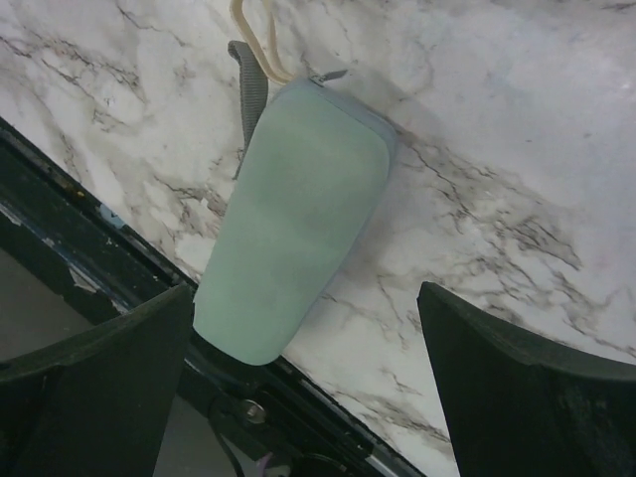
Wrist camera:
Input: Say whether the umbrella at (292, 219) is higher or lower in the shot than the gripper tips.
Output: Higher.
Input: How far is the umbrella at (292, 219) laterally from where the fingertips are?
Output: Left 0.7cm.
